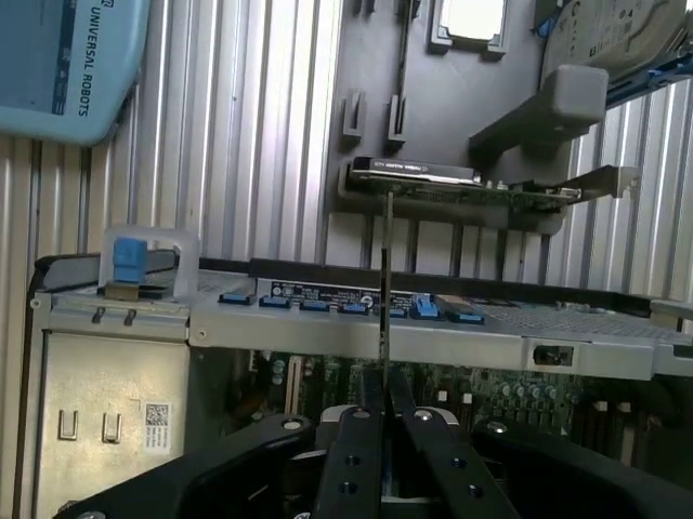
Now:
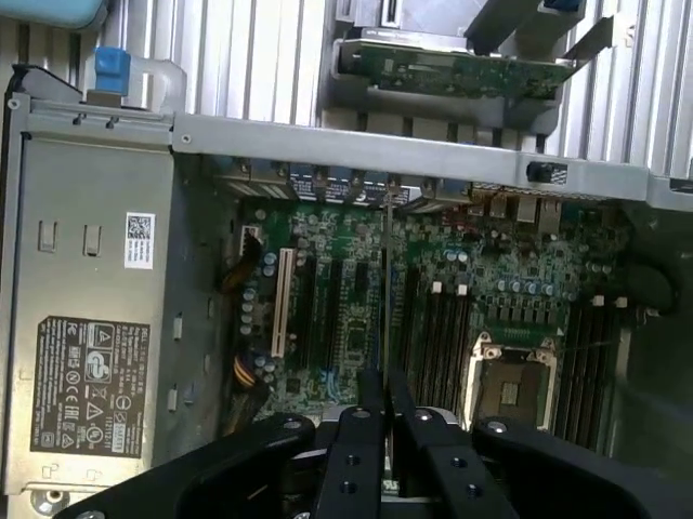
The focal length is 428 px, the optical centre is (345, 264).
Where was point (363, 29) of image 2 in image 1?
[371, 160]
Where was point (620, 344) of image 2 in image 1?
[624, 439]
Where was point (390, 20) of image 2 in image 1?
[397, 132]
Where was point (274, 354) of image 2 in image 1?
hidden
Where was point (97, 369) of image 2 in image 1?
out of view
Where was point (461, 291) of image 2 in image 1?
[466, 399]
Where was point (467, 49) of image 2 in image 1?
[473, 178]
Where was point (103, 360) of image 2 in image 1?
out of view
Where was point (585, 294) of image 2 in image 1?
[588, 397]
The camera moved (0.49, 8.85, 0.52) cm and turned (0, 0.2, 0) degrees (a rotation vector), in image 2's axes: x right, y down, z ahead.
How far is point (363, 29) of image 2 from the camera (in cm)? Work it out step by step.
In image 1: (371, 160)
Lens distortion: small
Without the rotation = (371, 160) rotated by (0, -0.2, 0) degrees = (370, 160)
Shift in y = 160 - 29 = 131 px
Pixels from centre = 160 - 264 = -104 px
Depth = (focal length × move down - pixels from centre × move ahead) / shift = (428 × 8.85 - (-104) × 0.52) / 131 = (3787.8 - (-54.08)) / 131 = 3841.88 / 131 = 29.3 cm
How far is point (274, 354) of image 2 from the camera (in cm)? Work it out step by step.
In image 1: hidden, so can't triangulate
Depth ≈ 33.9 cm
